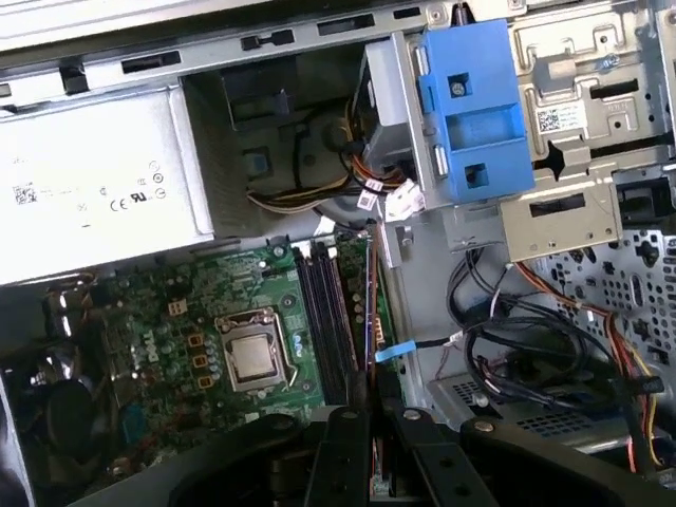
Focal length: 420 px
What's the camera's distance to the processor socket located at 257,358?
13.8 inches
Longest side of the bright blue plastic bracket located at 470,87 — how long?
3.2 inches
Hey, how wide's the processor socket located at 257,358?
2.0 inches
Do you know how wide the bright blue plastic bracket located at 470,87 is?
1.6 inches
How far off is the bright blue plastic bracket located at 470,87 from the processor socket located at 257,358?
10.3 inches
